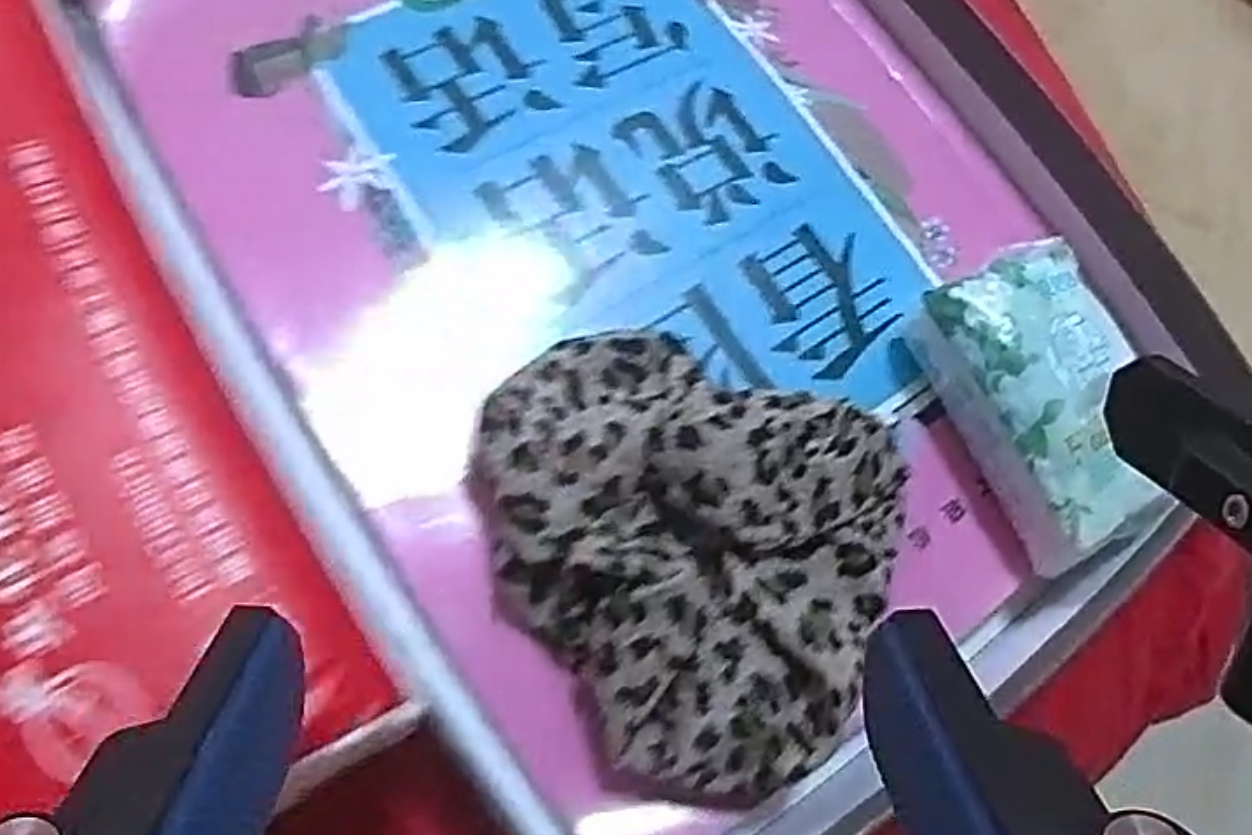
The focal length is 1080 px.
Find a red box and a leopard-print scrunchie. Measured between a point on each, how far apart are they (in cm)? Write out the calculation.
Red box: pixel (46, 477), depth ≈ 14.5 cm
Leopard-print scrunchie: pixel (695, 540), depth ≈ 22.8 cm
Gap in the image plane ≈ 10.6 cm
Depth gap = 22.8 − 14.5 = 8.3 cm
Straight-line distance = √(gap in the image plane² + depth gap²) = √(10.6² + 8.3²) = 13.5 cm
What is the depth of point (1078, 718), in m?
0.252
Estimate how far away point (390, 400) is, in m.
0.244
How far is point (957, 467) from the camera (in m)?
0.263
